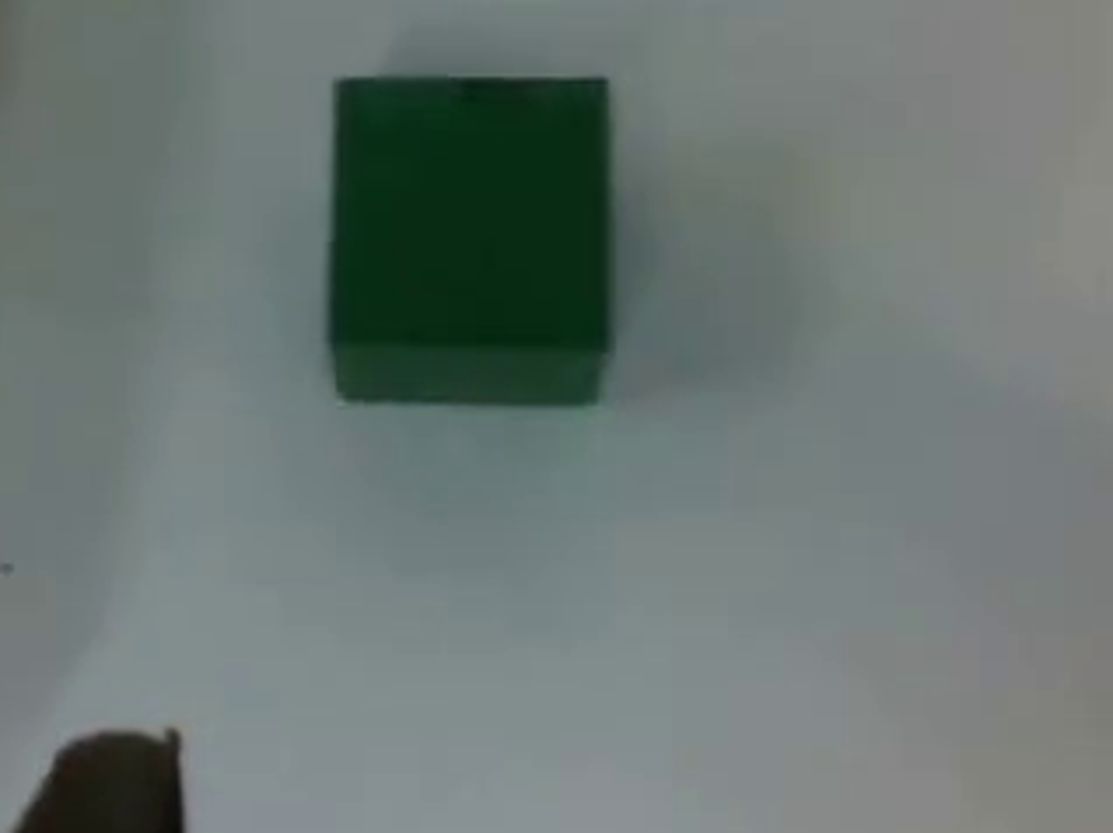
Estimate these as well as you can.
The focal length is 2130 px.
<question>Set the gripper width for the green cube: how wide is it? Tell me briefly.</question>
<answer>Something like 4.8cm.</answer>
